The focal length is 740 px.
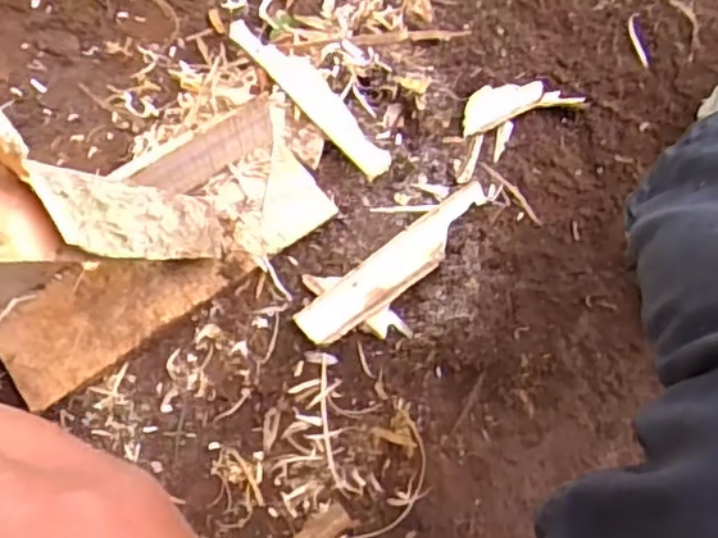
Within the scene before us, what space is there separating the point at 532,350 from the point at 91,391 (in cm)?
35.7

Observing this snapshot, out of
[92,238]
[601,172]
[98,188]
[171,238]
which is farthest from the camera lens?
[601,172]

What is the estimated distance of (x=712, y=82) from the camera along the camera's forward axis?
75.4 centimetres

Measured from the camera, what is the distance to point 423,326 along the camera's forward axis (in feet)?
1.971

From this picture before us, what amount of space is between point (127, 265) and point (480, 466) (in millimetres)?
326

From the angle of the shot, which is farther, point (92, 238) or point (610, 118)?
point (610, 118)

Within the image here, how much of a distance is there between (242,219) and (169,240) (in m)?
0.141

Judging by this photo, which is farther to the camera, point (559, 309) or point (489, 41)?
point (489, 41)

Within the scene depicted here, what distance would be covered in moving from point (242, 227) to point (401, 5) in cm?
32.6

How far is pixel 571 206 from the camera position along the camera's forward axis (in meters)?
0.668

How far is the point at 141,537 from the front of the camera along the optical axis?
161mm

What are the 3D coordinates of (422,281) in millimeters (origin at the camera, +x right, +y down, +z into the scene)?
(55, 11, 640)

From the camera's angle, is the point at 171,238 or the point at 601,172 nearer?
the point at 171,238

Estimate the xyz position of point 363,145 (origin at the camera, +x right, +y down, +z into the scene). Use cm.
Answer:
(0.4, -11.1, 66.7)

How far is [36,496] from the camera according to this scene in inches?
6.06

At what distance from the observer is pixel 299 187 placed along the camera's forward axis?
64.2 cm

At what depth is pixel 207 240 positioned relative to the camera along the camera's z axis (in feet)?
1.884

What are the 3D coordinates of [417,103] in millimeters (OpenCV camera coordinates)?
(55, -157, 701)

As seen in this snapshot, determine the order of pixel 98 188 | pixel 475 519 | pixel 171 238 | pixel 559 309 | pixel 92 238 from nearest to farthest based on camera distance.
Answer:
pixel 92 238, pixel 98 188, pixel 171 238, pixel 475 519, pixel 559 309

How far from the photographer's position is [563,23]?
2.643ft

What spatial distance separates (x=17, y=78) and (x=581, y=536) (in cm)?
67.5

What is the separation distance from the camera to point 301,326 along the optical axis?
1.952 ft

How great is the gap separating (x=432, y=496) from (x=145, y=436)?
0.228 metres
